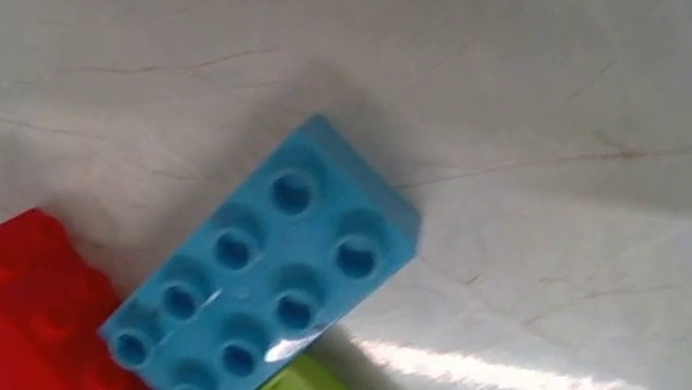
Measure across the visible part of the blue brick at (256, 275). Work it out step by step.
Actual size ~ 3.0 cm
Opposite edges: (204, 223), (316, 335)
Size in the image = sqrt((316 - 204)**2 + (335 - 223)**2) = 158 px
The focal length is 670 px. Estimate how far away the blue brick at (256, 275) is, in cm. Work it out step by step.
Distance = focal length * actual size / size in the image = 670 * 3.0 / 158 = 12.7 cm
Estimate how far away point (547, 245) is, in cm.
13.2
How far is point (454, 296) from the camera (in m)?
0.139
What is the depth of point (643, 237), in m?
0.127
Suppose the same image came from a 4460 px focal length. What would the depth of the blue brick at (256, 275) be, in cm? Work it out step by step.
Distance = focal length * actual size / size in the image = 4460 * 3.0 / 158 = 84.7 cm
